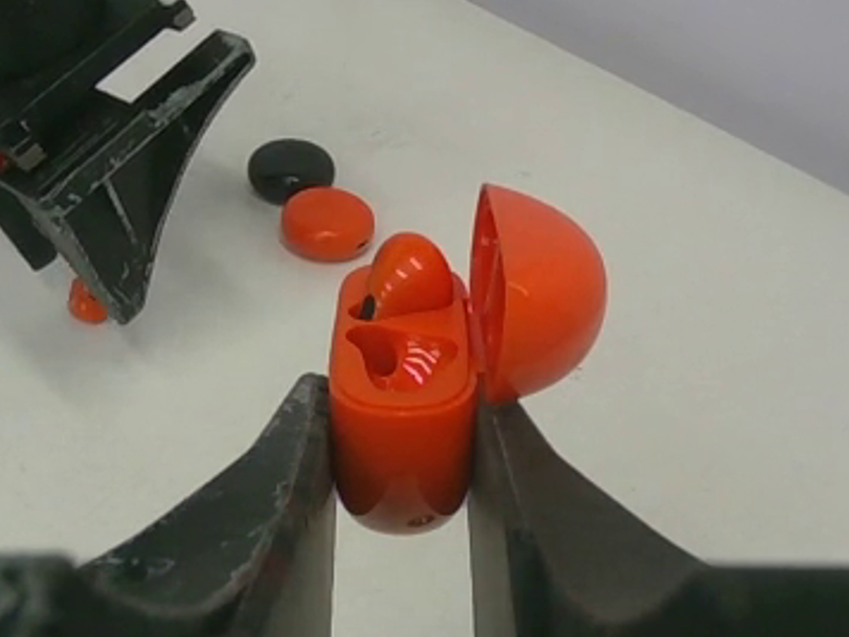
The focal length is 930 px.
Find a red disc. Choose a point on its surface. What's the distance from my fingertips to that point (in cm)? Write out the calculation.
Where the fingertips would meet: pixel (407, 398), depth ≈ 14.9 cm
Red disc: pixel (325, 223), depth ≈ 47.8 cm
Forward = object depth − fingertip depth = 47.8 − 14.9 = 32.9 cm
Right of the fingertips ≈ -4.5 cm
Down from the fingertips ≈ -5.1 cm
Total distance = √(forward² + right² + down²) = √(32.9² + (-4.5)² + (-5.1)²) = 33.6 cm
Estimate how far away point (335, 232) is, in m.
0.475
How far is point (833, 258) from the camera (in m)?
0.549
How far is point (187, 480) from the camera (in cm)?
35.9
